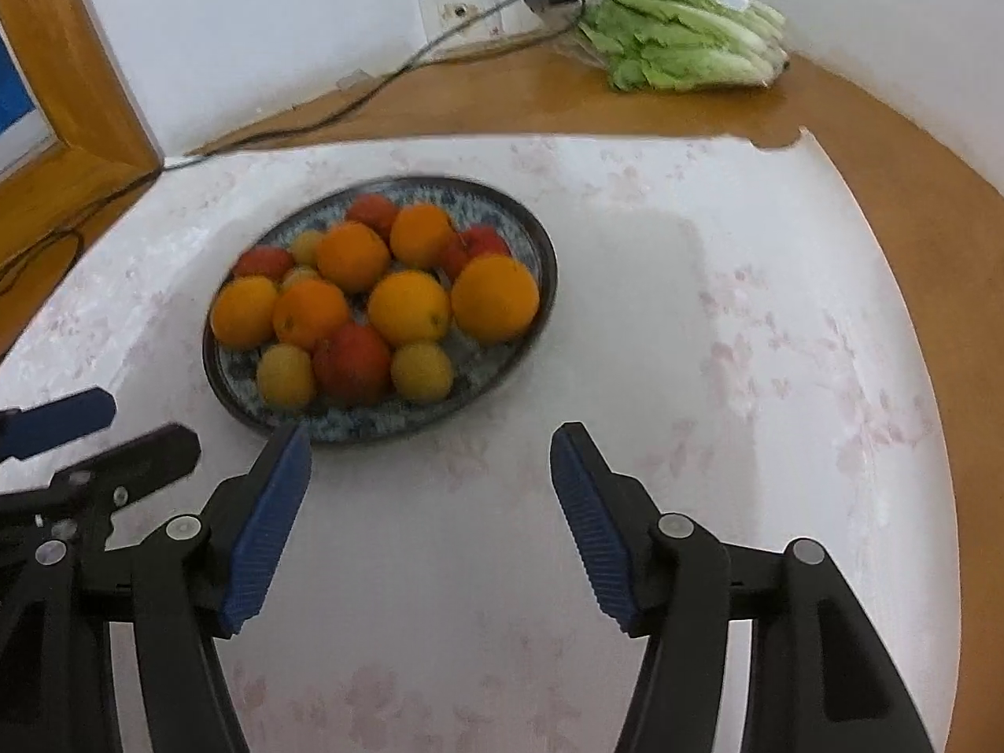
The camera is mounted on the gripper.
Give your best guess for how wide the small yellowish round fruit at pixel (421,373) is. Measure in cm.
The real-world width of the small yellowish round fruit at pixel (421,373) is close to 2.2 centimetres.
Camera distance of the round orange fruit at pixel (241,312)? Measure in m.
The round orange fruit at pixel (241,312) is at a depth of 0.208 metres.
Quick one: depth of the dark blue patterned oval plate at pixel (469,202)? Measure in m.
From the viewpoint of this photo, the dark blue patterned oval plate at pixel (469,202) is 0.264 metres away.
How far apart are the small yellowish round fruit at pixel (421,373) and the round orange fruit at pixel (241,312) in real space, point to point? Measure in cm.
The round orange fruit at pixel (241,312) lies at a distance from the small yellowish round fruit at pixel (421,373) of about 9.1 centimetres.
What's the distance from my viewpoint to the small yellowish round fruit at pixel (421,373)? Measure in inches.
The small yellowish round fruit at pixel (421,373) sits 6.9 inches from the camera.
